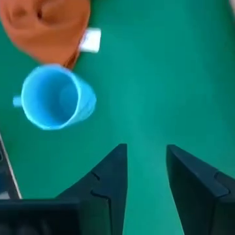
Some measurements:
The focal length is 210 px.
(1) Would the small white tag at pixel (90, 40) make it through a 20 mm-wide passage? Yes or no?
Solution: no
